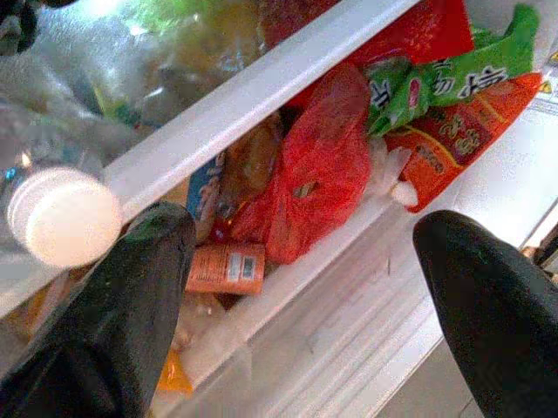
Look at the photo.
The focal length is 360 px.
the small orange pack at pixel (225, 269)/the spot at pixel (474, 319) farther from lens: The small orange pack at pixel (225, 269).
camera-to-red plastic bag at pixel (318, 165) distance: 0.306m.
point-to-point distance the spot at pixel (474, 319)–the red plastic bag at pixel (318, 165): 0.240m.
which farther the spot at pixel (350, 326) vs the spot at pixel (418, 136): The spot at pixel (350, 326).
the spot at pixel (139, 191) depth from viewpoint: 0.162m.
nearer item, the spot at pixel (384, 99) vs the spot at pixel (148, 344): The spot at pixel (148, 344).
